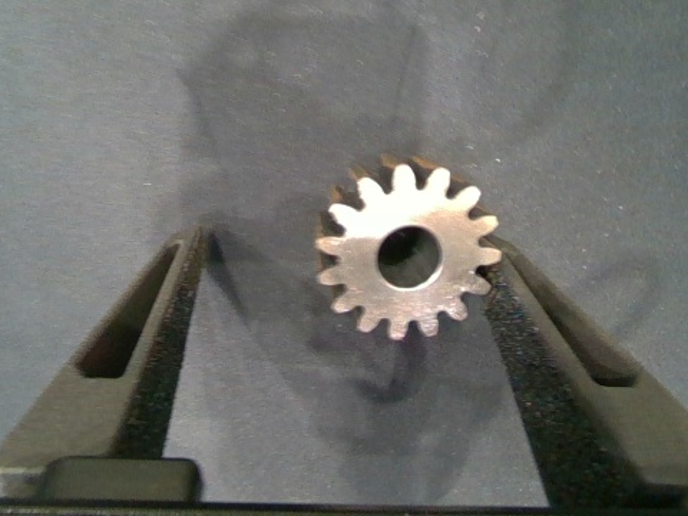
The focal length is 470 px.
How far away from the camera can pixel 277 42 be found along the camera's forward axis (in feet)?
0.37

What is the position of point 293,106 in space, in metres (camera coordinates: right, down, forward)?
(-0.013, -0.039, 0.119)

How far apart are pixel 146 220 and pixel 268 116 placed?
0.04 m

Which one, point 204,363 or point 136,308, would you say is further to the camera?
point 204,363

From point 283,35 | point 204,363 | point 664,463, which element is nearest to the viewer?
point 664,463

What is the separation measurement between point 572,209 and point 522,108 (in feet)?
0.11

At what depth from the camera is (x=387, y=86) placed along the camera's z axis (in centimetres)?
12.0

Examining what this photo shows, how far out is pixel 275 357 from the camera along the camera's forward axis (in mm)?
143

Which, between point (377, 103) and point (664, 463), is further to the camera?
point (377, 103)

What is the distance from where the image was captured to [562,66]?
0.12 metres

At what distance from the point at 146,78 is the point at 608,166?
12.5cm

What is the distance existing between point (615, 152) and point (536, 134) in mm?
23

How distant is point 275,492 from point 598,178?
142 mm

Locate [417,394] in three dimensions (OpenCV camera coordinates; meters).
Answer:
(0.023, 0.044, 0.152)

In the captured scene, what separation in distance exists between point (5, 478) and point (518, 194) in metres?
0.13

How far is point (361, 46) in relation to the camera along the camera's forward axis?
11.6 cm

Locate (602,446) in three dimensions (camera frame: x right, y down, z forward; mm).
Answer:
(38, 28, 72)

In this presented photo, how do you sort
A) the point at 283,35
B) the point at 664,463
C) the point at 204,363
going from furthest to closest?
the point at 204,363, the point at 283,35, the point at 664,463

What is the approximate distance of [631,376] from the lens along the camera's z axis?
8.4 centimetres

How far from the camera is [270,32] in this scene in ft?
0.37

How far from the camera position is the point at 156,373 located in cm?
8.1

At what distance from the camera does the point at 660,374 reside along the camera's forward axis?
158 millimetres
